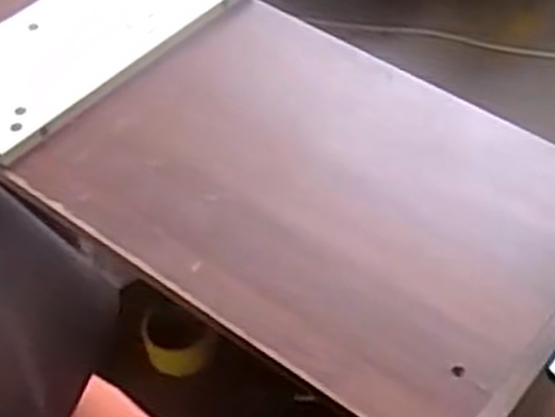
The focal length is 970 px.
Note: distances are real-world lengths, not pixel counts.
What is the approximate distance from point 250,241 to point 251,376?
422 mm

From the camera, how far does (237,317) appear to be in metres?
0.823

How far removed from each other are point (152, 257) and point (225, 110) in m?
0.211

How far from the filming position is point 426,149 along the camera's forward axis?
945 mm

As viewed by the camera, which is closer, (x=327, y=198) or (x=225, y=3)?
(x=327, y=198)

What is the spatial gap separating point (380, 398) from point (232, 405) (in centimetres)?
54.5

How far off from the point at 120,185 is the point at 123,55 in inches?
8.58

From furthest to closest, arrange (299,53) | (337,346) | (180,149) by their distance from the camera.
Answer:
1. (299,53)
2. (180,149)
3. (337,346)

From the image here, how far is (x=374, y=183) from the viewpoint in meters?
0.922

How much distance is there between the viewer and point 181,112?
1.015m

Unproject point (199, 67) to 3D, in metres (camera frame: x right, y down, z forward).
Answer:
(-0.085, -0.156, 1.079)

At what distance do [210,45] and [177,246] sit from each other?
1.046ft

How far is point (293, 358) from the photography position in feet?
2.591

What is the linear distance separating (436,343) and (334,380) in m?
0.091

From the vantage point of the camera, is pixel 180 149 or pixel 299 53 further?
pixel 299 53

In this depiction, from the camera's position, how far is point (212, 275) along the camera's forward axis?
2.811ft

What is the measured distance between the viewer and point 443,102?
38.94 inches

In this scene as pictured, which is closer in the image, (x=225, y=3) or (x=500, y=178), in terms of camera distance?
(x=500, y=178)

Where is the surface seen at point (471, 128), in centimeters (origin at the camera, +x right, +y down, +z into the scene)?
(19.5, -8.0, 95.4)

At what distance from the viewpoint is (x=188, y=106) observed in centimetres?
102.1

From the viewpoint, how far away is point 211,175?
937 millimetres

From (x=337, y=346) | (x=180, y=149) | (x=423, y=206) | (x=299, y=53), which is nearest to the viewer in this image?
(x=337, y=346)

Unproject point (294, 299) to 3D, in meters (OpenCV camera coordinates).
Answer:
(0.015, 0.078, 0.837)
